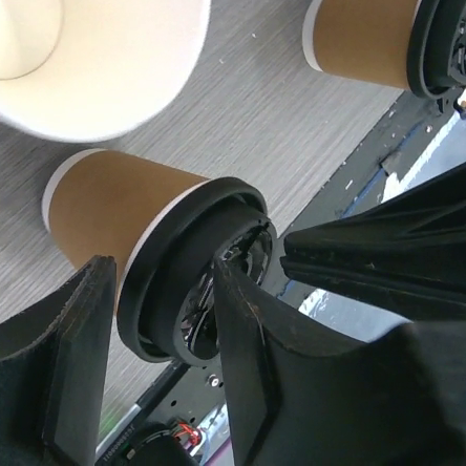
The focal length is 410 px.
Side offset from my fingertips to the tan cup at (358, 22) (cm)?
right by 13.0

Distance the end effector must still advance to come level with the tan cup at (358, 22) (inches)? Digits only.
7.6

